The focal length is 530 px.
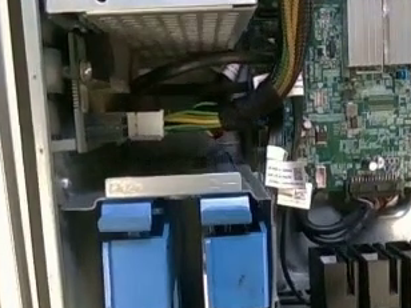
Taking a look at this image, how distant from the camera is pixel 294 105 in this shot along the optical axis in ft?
0.84

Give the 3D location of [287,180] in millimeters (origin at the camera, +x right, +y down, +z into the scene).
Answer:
(39, 13, 250)

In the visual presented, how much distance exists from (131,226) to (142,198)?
0.41 inches

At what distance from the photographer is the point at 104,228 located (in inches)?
6.70

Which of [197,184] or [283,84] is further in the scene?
[283,84]

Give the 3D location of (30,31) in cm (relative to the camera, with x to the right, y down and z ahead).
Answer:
(-5.0, -3.5, 15.4)

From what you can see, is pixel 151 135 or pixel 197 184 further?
pixel 151 135

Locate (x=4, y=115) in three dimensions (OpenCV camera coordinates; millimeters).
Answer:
(-124, -24, 332)

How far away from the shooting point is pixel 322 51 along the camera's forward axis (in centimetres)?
30.5

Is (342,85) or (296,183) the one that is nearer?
(296,183)

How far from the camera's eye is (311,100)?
30.8 centimetres

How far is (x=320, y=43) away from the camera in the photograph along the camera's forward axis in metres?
0.30

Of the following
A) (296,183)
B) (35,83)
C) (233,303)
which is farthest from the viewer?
(296,183)

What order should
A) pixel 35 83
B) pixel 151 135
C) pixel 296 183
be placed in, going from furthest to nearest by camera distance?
pixel 296 183 → pixel 151 135 → pixel 35 83

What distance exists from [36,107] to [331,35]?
19.9cm

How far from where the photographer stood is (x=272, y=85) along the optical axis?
23.6 cm

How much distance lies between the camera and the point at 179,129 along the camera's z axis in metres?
0.23

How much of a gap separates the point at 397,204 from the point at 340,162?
5.0cm

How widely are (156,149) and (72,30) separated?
0.259 feet

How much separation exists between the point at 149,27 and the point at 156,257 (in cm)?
8.0

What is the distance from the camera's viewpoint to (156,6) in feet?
0.52

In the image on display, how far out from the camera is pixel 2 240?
33.9 cm

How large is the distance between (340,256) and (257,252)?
9.3 cm
